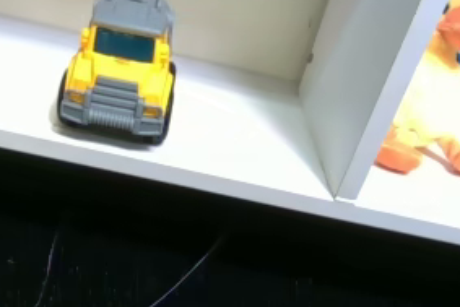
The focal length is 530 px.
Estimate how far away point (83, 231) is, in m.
0.379
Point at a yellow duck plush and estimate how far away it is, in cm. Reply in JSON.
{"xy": [429, 121], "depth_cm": 35.1}
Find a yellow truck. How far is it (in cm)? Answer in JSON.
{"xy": [119, 77], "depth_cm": 27.4}
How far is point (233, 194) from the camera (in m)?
0.301
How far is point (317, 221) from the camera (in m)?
0.358
